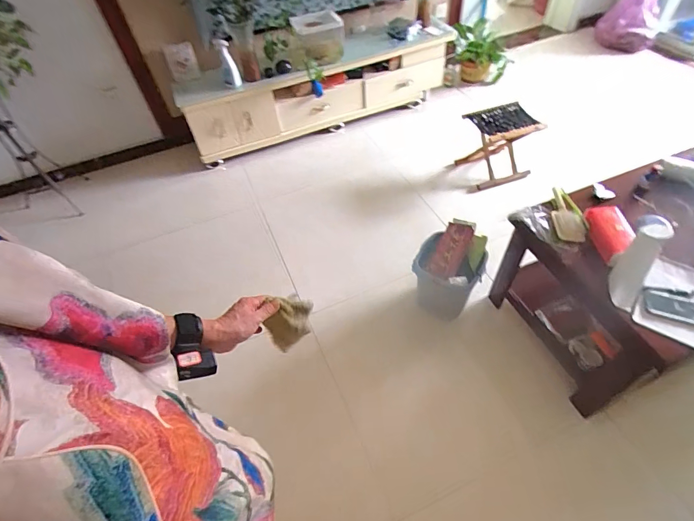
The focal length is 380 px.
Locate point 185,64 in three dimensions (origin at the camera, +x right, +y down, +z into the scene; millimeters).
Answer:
(-953, -1156, 2276)

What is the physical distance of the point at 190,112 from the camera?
7.206 feet

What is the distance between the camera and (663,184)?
50.59 inches

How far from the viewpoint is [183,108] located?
217.1 centimetres

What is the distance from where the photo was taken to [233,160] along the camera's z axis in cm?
231.9

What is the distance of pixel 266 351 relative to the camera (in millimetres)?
1478

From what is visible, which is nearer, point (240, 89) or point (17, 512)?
point (17, 512)

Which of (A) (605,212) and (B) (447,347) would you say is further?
(B) (447,347)

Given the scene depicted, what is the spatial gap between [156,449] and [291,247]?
2.033 meters

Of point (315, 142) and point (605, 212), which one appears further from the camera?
point (315, 142)

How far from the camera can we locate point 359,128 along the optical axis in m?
2.429

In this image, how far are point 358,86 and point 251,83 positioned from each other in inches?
24.15

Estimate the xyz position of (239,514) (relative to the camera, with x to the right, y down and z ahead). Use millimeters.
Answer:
(-82, 193, 292)

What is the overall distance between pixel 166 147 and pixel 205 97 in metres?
0.517

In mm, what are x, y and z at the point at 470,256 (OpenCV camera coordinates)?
(445, -15, 1390)

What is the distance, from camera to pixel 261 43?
7.136 ft

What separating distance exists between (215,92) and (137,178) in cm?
76.9

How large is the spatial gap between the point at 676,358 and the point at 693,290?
0.729 feet

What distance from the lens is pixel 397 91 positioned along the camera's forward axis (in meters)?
2.360

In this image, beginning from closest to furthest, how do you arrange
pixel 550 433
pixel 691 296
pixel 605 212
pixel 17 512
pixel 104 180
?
pixel 17 512 < pixel 691 296 < pixel 605 212 < pixel 550 433 < pixel 104 180

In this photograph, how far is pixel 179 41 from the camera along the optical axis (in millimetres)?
2277

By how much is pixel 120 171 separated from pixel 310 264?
1.345 m

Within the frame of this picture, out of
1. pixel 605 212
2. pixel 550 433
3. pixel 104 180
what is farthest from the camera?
pixel 104 180
